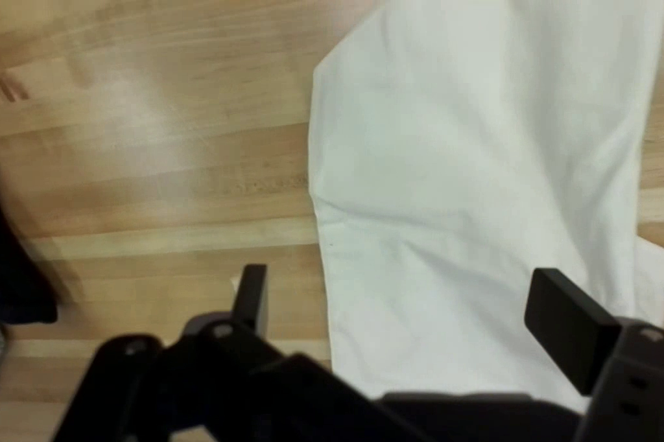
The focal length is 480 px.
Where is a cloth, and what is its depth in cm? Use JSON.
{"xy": [449, 194], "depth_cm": 36.2}
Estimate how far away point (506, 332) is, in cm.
40.9
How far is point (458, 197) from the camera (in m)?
0.36
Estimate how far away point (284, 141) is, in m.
0.37
